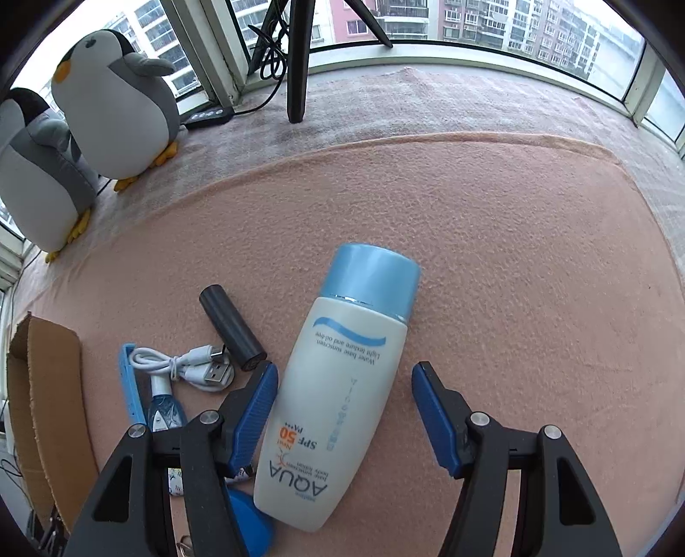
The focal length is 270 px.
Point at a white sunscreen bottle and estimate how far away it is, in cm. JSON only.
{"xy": [343, 362], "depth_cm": 10.4}
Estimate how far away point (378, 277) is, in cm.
11.3
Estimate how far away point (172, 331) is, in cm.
14.7
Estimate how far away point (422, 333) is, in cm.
13.1
